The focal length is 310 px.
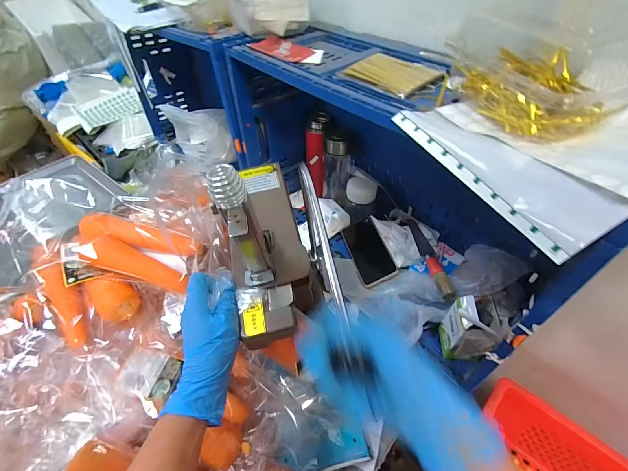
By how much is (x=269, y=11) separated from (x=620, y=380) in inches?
34.63

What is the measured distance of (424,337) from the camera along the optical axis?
554 mm

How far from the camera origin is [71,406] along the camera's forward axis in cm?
38.3

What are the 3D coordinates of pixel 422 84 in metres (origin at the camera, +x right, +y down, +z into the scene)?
(0.144, -0.200, 0.415)

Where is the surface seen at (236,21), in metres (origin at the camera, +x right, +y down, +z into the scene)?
(-0.142, -0.395, 0.575)

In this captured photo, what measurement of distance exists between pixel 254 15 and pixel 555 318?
0.757 meters

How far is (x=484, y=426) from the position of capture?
24.5 centimetres

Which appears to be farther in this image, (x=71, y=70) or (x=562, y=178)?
(x=71, y=70)

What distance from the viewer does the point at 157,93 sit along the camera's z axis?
1.041 meters

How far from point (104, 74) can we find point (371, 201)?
1.472 m

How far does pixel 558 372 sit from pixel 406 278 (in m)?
0.384

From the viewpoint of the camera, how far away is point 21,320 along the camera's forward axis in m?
0.444

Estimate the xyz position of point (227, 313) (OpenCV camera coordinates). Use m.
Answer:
(-0.092, 0.083, 0.333)

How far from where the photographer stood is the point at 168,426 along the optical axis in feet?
0.909

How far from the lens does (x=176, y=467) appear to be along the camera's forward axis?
0.875 ft

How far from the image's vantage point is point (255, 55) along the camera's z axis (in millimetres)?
490

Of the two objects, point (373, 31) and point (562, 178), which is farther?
point (373, 31)

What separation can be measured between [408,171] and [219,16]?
0.494 meters

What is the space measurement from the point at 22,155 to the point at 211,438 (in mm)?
2255

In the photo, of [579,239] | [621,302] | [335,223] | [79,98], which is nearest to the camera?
[579,239]

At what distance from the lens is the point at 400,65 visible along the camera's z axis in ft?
1.490

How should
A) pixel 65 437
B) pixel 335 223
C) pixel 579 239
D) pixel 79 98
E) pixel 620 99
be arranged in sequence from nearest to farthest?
pixel 579 239
pixel 620 99
pixel 65 437
pixel 335 223
pixel 79 98

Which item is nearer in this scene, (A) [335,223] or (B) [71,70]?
(A) [335,223]
